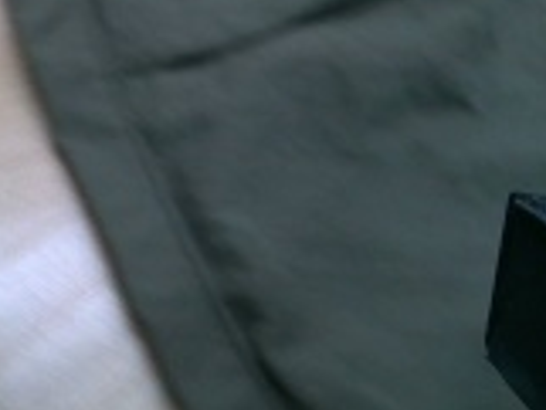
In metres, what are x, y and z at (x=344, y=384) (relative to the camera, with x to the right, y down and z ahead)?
(0.011, 0.031, 0.130)

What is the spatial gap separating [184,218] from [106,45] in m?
0.040

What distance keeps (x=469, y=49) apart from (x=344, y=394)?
8.1 centimetres

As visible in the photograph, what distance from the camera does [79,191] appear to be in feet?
0.432

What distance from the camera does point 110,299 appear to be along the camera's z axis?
126 mm

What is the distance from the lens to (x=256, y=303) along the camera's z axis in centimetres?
13.2

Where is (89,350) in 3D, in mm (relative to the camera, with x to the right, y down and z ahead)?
(-31, 25, 121)

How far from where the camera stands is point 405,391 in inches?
5.19

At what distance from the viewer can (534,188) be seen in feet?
0.513

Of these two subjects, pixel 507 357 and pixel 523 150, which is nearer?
pixel 507 357

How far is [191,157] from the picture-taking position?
14.0 cm

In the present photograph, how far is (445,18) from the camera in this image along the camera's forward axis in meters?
0.168

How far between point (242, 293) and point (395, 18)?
7.2cm

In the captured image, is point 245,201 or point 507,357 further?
point 245,201

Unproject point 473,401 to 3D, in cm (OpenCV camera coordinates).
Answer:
(3.3, 3.4, 13.4)

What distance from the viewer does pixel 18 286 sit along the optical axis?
0.400ft

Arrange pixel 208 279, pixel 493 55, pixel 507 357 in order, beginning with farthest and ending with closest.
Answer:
pixel 493 55 > pixel 208 279 > pixel 507 357

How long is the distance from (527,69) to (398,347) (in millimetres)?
71

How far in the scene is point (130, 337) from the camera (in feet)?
0.408

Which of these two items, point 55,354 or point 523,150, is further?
point 523,150

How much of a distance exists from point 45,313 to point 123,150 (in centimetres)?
3.4

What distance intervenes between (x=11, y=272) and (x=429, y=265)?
0.076 metres

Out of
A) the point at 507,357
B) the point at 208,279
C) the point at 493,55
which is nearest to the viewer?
the point at 507,357
